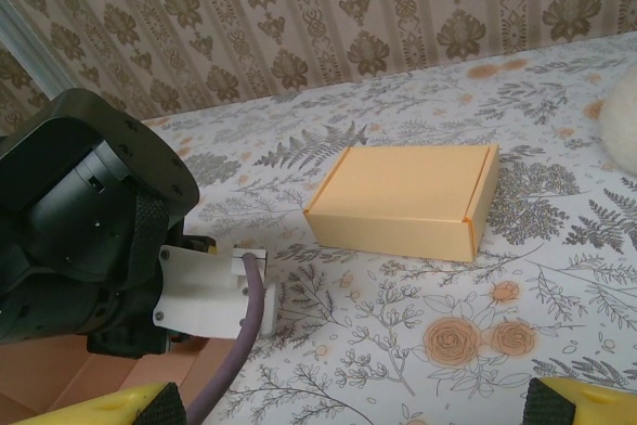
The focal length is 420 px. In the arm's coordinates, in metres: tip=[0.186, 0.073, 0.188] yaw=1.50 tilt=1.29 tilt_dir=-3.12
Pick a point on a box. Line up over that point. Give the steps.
Box: at (407, 201)
Where the gripper would land: below the image
Gap right in the image: about 0.009 m
Gap up in the image: about 0.235 m
Image right, in the arm's axes = (cos(yaw), sin(yaw)) = (cos(1.50), sin(1.50)) = (0.071, 0.997)
Image up, in the arm's axes = (-sin(yaw), cos(yaw)) = (-0.997, 0.071)
Move = gap right * image right + gap up * image up = 0.009 * (0.071, 0.997) + 0.235 * (-0.997, 0.071) = (-0.234, 0.026) m
Goal = tip + move = (0.186, 0.073) + (-0.234, 0.026) = (-0.048, 0.099) m
Length of the move = sqrt((-0.234)^2 + 0.026^2) = 0.235 m
Lined up already (within 0.02 m)? 0.235 >= 0.02, so no
